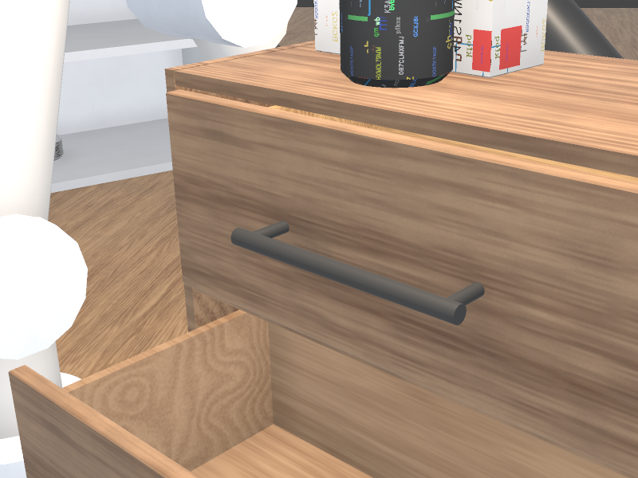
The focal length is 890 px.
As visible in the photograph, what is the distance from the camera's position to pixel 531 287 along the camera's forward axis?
436mm

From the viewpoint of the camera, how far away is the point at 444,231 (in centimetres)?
46.4

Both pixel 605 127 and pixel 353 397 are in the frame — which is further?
pixel 353 397

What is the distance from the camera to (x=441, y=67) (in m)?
0.536

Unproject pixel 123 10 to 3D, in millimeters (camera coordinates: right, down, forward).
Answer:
(-363, -424, 1659)

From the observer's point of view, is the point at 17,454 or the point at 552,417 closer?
the point at 552,417

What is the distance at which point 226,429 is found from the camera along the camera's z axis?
2.322 ft

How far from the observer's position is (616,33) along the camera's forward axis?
8.815ft

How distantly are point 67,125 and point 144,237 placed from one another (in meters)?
0.568

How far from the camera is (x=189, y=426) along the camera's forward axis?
677mm

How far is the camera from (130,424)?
634 millimetres

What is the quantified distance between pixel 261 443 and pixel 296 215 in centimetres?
25.6

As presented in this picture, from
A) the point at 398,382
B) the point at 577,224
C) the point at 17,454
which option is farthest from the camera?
the point at 17,454

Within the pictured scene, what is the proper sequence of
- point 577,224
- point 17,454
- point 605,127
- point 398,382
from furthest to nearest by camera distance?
point 17,454 > point 398,382 > point 605,127 > point 577,224

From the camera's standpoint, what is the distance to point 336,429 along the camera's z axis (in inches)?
27.20

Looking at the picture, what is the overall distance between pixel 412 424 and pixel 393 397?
0.074ft

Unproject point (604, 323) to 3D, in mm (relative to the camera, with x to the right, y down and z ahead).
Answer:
(132, 39, 413)

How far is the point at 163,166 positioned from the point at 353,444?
88.7cm

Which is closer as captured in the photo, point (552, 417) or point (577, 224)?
point (577, 224)

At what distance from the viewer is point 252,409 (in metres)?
0.724

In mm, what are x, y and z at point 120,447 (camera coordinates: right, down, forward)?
(-108, 113, 483)

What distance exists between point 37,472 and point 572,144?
393 mm

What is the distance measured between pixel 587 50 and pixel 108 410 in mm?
514
